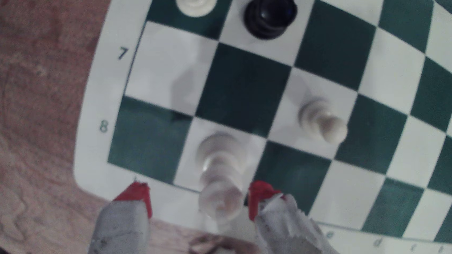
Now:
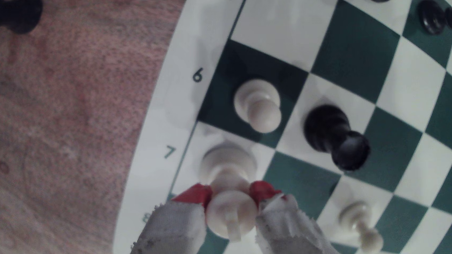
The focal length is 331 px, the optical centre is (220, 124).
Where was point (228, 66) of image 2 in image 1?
out of view
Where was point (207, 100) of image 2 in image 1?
[155, 2]
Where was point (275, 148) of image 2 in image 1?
[220, 40]
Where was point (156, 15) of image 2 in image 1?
out of view
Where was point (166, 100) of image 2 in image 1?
[121, 7]
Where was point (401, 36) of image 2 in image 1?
out of view
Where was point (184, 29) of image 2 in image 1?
out of view
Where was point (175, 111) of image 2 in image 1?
[128, 16]
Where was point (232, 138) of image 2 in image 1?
[178, 33]
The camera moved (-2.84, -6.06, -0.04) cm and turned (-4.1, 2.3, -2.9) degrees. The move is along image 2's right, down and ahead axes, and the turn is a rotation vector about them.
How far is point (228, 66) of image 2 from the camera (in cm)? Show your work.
In image 1: out of view, so can't triangulate
Depth: about 13.7 cm
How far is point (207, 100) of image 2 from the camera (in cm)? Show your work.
In image 1: (155, 2)
Lens distortion: too large to triangulate
Depth: about 14.1 cm
